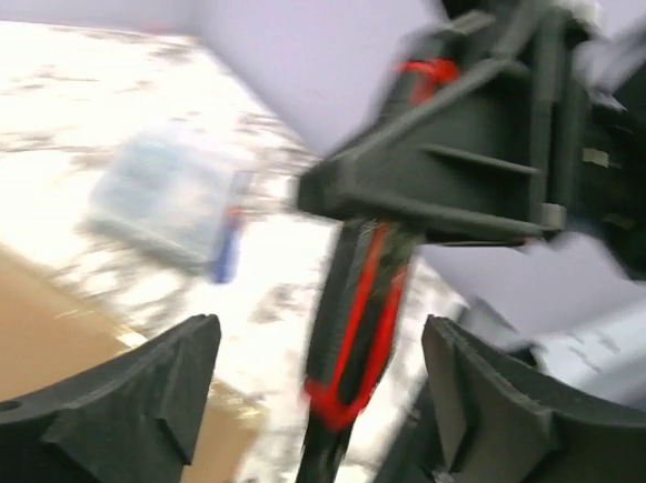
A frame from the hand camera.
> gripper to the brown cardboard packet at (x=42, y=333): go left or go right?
left
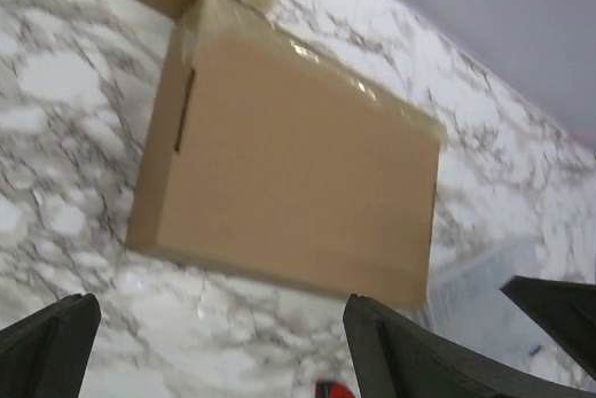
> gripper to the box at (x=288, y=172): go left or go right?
right
